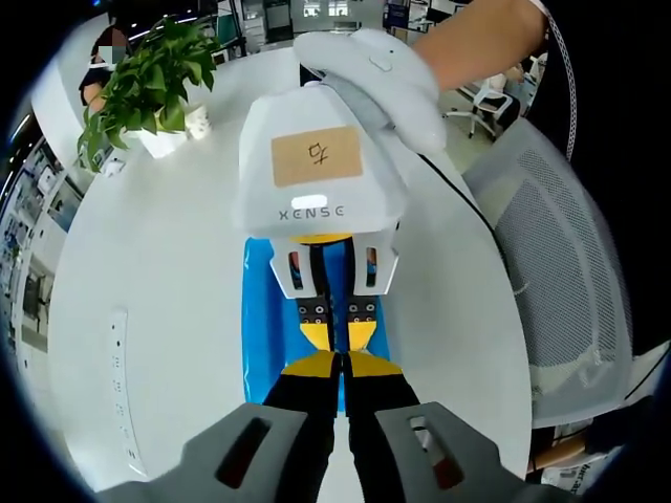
### closer one? the surface at [438, 359] / the surface at [431, 205]
A. the surface at [431, 205] B. the surface at [438, 359]
B

### Estimate, in the real 3D scene, the distance from the surface at [438, 359] to the surface at [275, 79].
A. 154.5 cm B. 86.7 cm
B

### what depth is the surface at [492, 216] at
A. 119.7 cm B. 60.3 cm C. 30.3 cm D. 15.3 cm
C

### Which is nearer to us in this shot, the surface at [275, 79] or the surface at [370, 343]?
A. the surface at [370, 343] B. the surface at [275, 79]
A

### Determine the distance from the surface at [493, 237] to the surface at [492, 216].
A. 5.7 cm B. 9.7 cm C. 16.6 cm
A

### Please tell me the depth of the surface at [273, 203] as seen from the camera.
A. 2.4 cm B. 6.1 cm C. 9.7 cm D. 3.8 cm
B

### What distance separates the surface at [493, 237] from the camera?
A. 27.1 cm B. 17.3 cm
A

